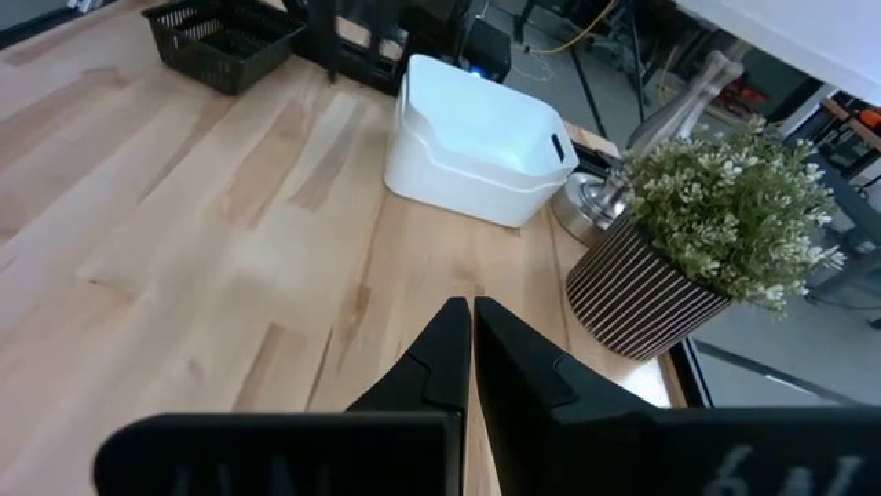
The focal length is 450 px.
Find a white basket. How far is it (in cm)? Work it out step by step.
Location: (482, 159)
Opposite edges: (395, 120), (565, 176)
Apparent span = sqrt((565 - 395)^2 + (176 - 120)^2) = 179 px
True span ≈ 18.9 cm
Distance = focal length * true span / apparent span = 450 * 18.9 / 179 = 47.5 cm
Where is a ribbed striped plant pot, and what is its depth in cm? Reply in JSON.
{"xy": [640, 307], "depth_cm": 41.6}
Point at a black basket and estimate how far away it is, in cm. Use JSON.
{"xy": [222, 36], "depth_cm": 56.0}
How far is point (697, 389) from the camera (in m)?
0.443
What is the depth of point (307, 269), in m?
0.375
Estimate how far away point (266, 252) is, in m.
0.371
